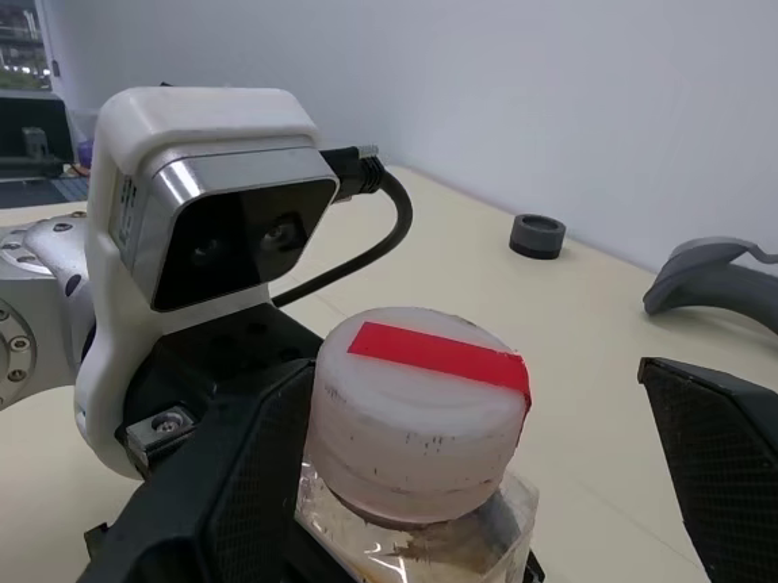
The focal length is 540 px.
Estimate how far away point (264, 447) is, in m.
0.07
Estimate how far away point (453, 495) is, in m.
0.10
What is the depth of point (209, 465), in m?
0.06
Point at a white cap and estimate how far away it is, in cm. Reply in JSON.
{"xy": [410, 442], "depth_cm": 9.3}
